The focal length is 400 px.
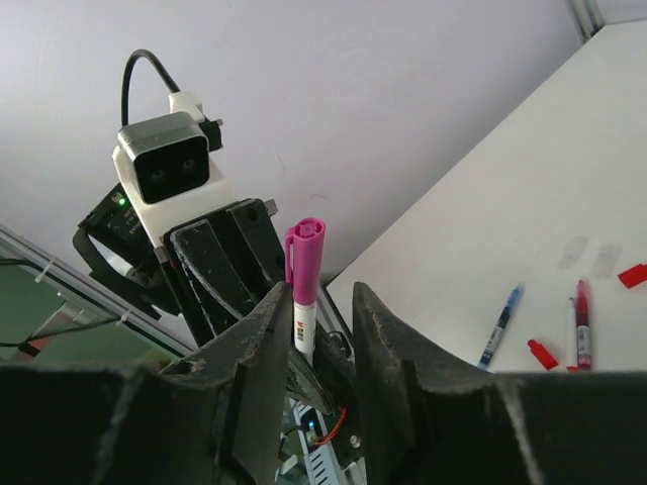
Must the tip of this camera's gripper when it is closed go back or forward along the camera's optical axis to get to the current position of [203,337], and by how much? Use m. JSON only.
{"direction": "forward", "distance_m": 0.085}

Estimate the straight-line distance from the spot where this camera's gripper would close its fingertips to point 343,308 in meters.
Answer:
0.547

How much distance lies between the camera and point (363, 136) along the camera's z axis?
2.438ft

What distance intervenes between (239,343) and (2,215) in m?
0.752

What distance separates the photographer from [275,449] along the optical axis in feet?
0.286

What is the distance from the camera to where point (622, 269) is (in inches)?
15.94

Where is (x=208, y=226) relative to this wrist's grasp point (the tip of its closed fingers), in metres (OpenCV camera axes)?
(-0.063, -0.025, 0.069)

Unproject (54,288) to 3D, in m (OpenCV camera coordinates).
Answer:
(-0.471, 0.080, 0.675)

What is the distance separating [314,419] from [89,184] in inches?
20.61

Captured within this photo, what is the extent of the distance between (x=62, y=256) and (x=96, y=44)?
35.5cm

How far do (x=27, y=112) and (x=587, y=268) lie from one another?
0.791 metres

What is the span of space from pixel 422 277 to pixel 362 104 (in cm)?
33.6

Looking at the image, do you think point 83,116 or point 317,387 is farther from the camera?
point 83,116

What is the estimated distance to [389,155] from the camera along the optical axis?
769mm

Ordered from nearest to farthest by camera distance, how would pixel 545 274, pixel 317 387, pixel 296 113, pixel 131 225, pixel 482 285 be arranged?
pixel 317 387 → pixel 131 225 → pixel 545 274 → pixel 482 285 → pixel 296 113

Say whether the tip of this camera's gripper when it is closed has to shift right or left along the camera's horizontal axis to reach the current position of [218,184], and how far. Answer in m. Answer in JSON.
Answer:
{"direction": "left", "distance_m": 0.066}

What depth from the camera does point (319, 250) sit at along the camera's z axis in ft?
0.495

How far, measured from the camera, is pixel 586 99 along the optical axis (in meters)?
0.614

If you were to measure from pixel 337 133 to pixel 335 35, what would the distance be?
0.162 meters

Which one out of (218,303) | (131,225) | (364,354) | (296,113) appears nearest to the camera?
(364,354)

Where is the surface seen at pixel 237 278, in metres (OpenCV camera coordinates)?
(-0.049, 0.019, 0.214)

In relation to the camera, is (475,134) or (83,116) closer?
(83,116)

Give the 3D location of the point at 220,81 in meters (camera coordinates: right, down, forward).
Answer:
(-0.174, -0.265, 0.646)

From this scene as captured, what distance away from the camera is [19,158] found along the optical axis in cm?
61.2

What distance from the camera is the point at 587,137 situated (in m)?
0.558

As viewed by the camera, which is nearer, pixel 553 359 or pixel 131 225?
pixel 131 225

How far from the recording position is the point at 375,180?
78.3 centimetres
